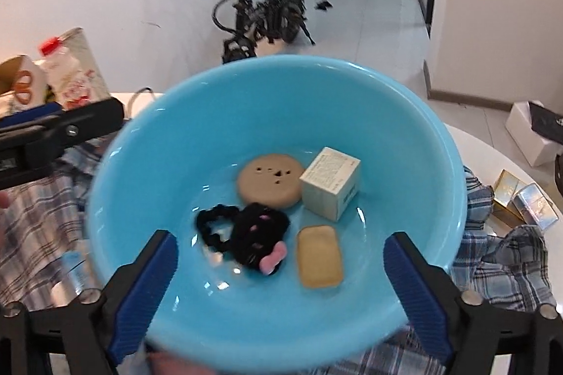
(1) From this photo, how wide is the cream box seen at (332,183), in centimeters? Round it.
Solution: 5 cm
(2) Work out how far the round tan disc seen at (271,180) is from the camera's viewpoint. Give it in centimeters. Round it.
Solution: 34 cm
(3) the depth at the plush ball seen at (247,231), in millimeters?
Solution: 272 mm
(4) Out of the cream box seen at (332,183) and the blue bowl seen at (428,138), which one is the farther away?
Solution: the cream box
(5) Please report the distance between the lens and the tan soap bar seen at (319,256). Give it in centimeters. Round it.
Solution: 27 cm
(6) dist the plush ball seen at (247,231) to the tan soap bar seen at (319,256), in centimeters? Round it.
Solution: 7 cm
